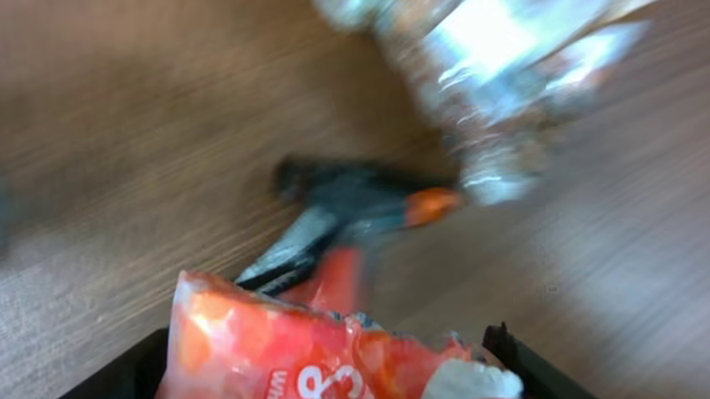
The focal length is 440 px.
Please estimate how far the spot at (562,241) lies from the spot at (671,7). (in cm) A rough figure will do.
14 cm or so.
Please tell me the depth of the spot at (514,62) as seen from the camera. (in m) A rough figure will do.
It's 0.17 m away.
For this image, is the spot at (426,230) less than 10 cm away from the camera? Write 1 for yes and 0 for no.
0
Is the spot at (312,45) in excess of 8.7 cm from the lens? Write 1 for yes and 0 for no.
1
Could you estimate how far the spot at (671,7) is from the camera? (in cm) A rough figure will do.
About 23 cm.
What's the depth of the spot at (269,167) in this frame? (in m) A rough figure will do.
It's roughly 0.17 m from the lens.
